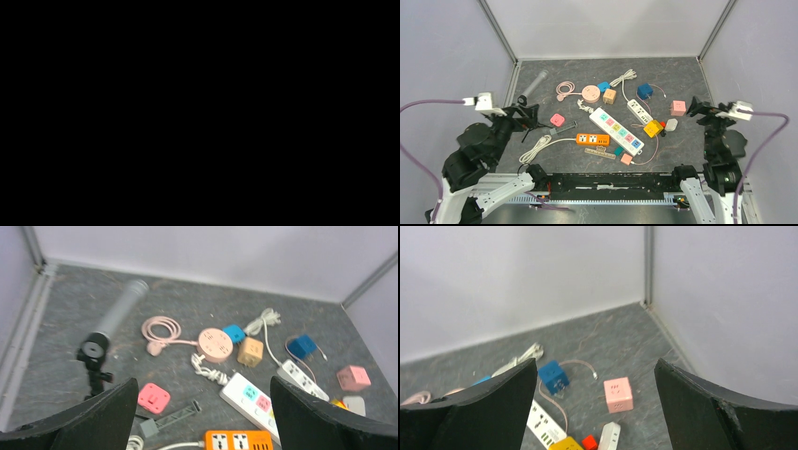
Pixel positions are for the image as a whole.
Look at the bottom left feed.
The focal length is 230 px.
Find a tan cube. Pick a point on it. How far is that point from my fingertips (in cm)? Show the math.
Where the fingertips would meet: pixel (203, 382), depth ≈ 14.9 cm
Tan cube: pixel (251, 351), depth ≈ 62.9 cm
Forward = object depth - fingertip depth = 62.9 - 14.9 = 48.0 cm
Right of the fingertips ≈ 12.5 cm
Down from the fingertips ≈ -2.6 cm
Distance = sqrt(forward^2 + right^2 + down^2) = sqrt(48.0^2 + 12.5^2 + (-2.6)^2) = 49.7 cm
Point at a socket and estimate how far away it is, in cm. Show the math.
Pixel: (215, 338)
Edges: (201, 332), (227, 358)
Apparent span = sqrt((227 - 201)^2 + (358 - 332)^2) = 37 px
Physical span ≈ 10.5 cm
Distance = focal length * physical span / apparent span = 230 * 10.5 / 37 = 65.3 cm
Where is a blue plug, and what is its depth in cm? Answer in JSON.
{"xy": [233, 333], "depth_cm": 70.2}
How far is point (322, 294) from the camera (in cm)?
97.5
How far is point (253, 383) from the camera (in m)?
0.64
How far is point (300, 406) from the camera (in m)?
0.10
